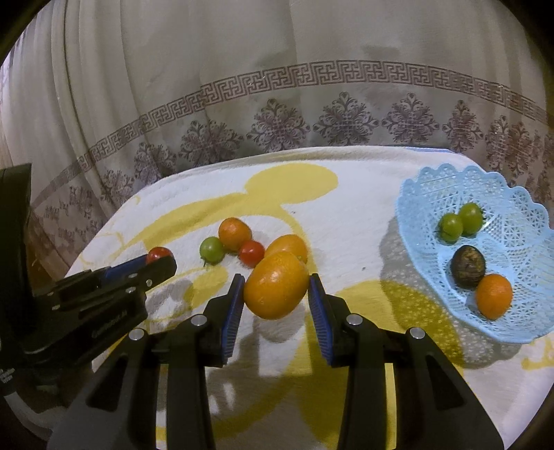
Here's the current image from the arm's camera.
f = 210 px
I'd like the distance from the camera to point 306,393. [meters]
0.115m
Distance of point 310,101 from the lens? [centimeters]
38.1cm
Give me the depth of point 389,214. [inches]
8.9in
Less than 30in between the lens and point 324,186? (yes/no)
Yes
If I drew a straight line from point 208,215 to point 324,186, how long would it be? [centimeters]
17.5cm
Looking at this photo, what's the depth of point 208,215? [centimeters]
30.0cm
